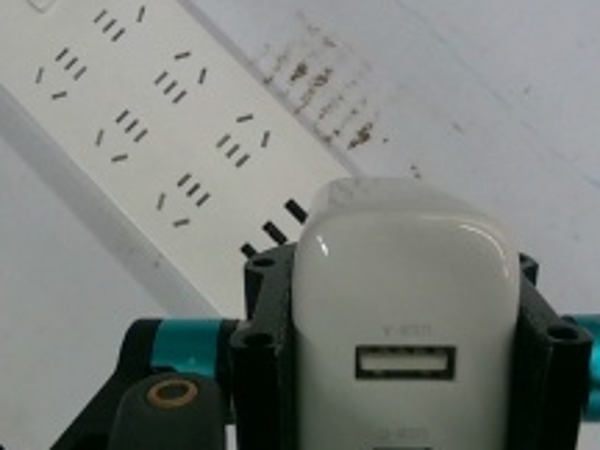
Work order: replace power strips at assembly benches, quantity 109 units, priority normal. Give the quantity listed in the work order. 109 units
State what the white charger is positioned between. The white charger is between the black jaws of the gripper.
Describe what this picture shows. A black and teal gripper holds a white USB charger near a white power strip lying on a pale, stained surface.
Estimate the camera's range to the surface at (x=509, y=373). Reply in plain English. Somewhere near 8.6 cm.
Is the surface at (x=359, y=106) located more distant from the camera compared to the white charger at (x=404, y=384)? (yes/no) yes
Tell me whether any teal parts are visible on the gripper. Yes, there are teal parts on the gripper.
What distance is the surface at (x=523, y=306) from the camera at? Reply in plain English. Roughly 8.8 cm from the viewpoint.
